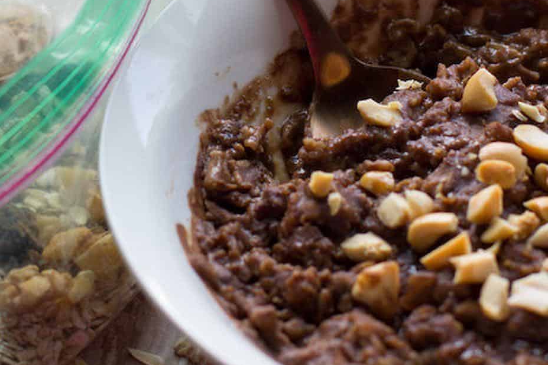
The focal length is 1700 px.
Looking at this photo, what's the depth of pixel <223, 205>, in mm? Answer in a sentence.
Relative to the camera, pixel <223, 205> sits at a depth of 407mm.
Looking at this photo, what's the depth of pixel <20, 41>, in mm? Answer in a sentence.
Relative to the camera, pixel <20, 41> sits at a depth of 449mm.
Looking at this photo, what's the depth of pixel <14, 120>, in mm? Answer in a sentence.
Relative to the camera, pixel <14, 120> sits at a depth of 399mm.
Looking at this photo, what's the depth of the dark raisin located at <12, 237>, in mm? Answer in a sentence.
Relative to the camera, the dark raisin located at <12, 237> sits at a depth of 406mm.
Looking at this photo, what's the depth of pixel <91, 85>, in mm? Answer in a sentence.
Relative to the camera, pixel <91, 85> sits at a depth of 406mm.
